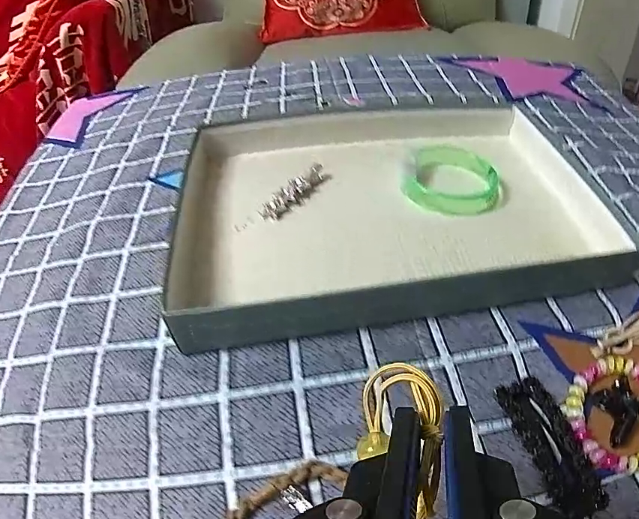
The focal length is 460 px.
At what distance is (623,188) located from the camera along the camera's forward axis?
0.345 m

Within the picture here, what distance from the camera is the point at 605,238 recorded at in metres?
0.280

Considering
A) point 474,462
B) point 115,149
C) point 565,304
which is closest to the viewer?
point 474,462

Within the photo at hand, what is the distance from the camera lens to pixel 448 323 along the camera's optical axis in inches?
9.86

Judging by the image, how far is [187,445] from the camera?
0.683 ft

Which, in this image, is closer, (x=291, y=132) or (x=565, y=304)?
(x=565, y=304)

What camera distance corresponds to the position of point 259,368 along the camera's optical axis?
0.784ft

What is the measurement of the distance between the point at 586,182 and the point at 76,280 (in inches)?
14.96

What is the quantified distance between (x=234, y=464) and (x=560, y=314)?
203 mm

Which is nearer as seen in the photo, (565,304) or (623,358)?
(623,358)

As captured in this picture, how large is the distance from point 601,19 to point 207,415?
145.2cm

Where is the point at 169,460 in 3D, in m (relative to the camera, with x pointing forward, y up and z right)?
(0.203, -0.093, -0.078)

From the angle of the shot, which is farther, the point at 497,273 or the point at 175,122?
the point at 175,122

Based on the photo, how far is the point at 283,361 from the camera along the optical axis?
0.241 metres

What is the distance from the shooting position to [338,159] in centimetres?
37.9

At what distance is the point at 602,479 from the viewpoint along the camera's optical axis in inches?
6.77

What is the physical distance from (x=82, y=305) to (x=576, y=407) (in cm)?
30.4

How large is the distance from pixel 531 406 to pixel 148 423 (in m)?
0.195

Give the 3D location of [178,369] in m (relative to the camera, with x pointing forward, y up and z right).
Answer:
(0.241, -0.057, -0.079)

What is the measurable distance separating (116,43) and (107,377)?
0.885 metres

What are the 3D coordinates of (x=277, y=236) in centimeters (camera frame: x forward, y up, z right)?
(31.0, 1.5, -2.9)

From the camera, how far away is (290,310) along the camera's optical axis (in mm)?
232

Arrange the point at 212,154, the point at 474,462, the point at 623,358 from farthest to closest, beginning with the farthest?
the point at 212,154
the point at 623,358
the point at 474,462
